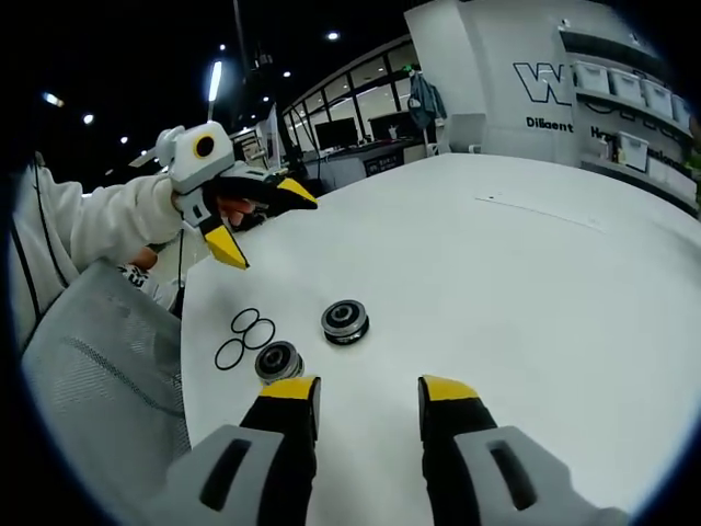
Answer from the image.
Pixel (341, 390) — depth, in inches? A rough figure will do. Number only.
6

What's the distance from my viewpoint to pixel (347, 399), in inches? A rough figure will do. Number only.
6

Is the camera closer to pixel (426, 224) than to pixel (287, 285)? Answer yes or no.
No.

